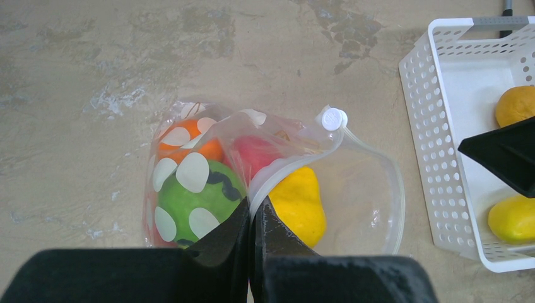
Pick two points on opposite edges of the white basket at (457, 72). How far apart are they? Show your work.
Physical span ≈ 28.8 cm
Edges: (466, 18), (466, 257)
Span in the image = 257 − 18 = 239 px
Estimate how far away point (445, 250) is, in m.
0.364
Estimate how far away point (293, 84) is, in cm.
38.1
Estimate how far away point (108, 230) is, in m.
0.320
